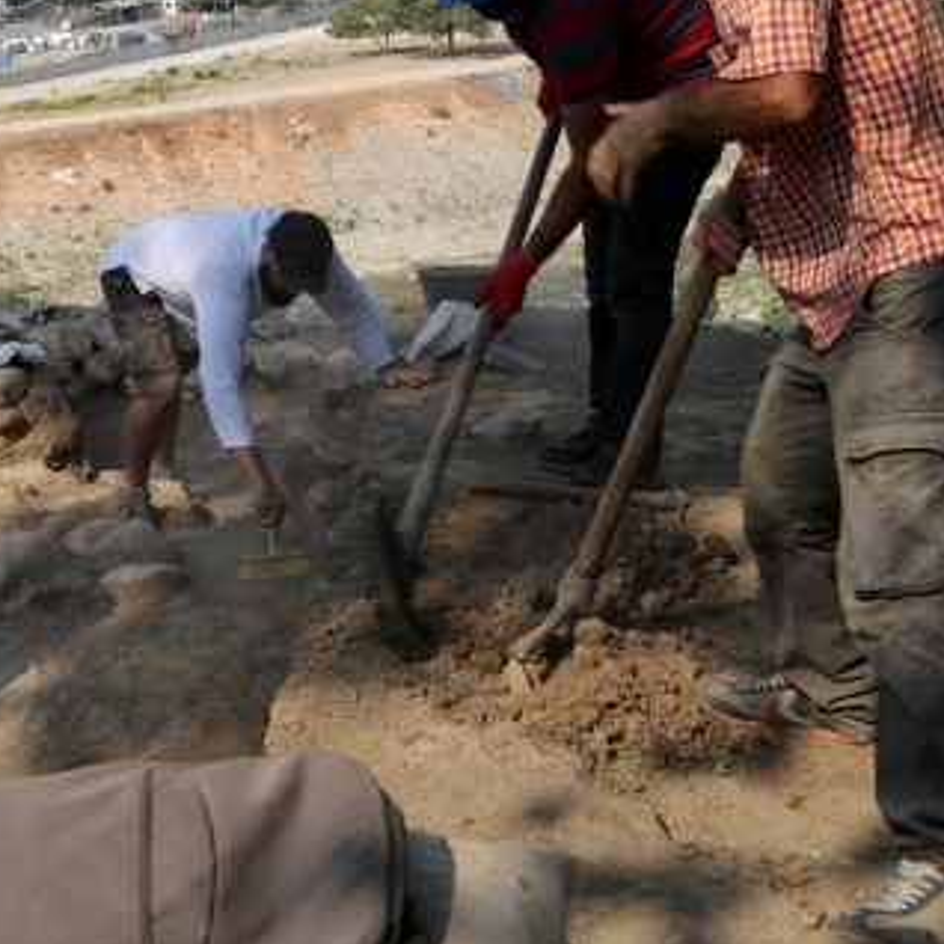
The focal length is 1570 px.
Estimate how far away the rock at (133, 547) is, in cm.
471.9
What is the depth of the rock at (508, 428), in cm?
482.8
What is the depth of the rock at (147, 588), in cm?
445.7
